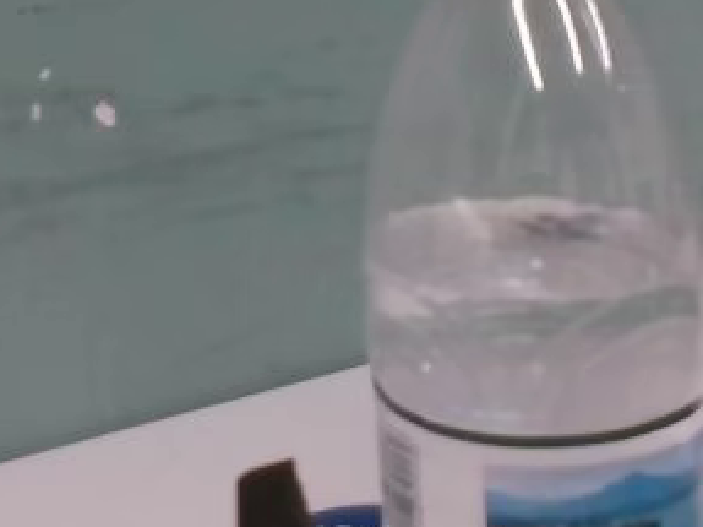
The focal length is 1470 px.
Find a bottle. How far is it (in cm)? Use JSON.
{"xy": [535, 268], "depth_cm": 25.7}
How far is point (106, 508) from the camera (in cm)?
50.7
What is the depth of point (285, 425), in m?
0.564
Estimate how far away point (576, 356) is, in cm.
25.5
